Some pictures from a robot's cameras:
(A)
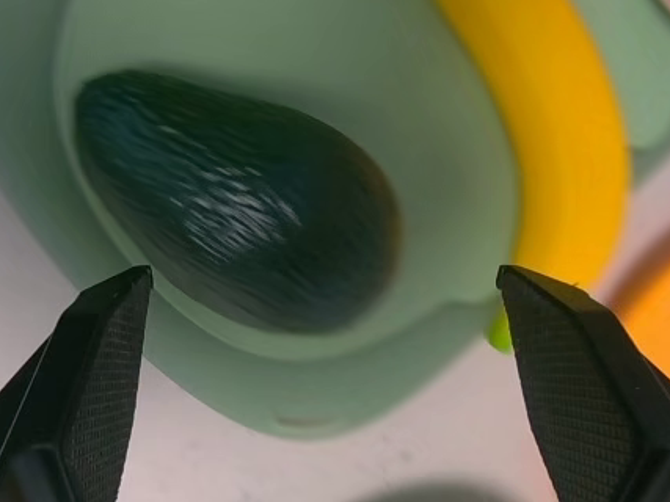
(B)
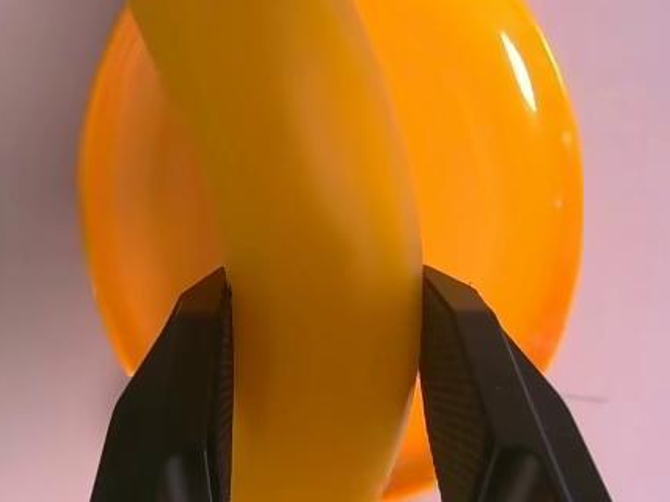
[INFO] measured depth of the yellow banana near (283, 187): 4.1 inches
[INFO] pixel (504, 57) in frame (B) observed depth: 9.5 inches
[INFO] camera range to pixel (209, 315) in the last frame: 4.0 inches
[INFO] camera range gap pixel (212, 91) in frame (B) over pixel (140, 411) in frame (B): 0.9 inches
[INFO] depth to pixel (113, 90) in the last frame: 6.1 inches
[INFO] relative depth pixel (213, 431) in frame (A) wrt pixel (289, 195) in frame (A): 1.3 inches
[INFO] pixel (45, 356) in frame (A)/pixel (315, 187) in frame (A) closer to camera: Pixel (45, 356) in frame (A)
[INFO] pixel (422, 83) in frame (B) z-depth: 8.8 inches
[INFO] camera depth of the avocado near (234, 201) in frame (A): 6.5 inches
